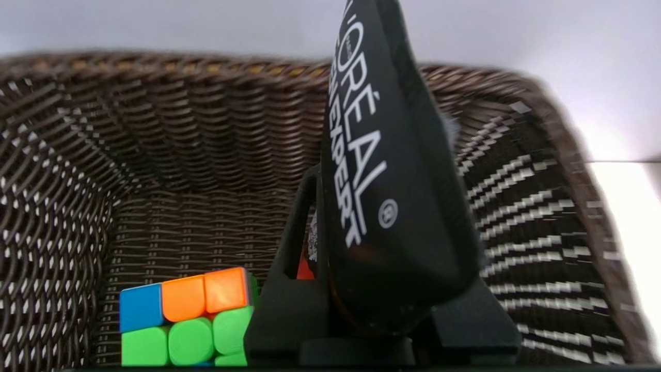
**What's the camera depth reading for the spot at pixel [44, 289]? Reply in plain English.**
It's about 172 mm away.

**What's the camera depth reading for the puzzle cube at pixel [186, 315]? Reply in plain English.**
It's about 145 mm away.

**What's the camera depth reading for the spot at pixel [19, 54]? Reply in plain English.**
It's about 160 mm away.

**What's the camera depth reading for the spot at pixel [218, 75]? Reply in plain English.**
It's about 163 mm away.

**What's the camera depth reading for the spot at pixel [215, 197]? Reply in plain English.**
It's about 238 mm away.

